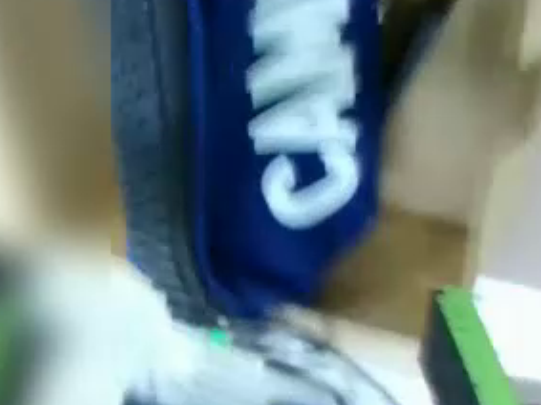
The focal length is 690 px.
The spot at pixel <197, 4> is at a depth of 17 cm.
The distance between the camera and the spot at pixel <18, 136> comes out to 27 cm.
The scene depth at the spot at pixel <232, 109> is 20 cm.
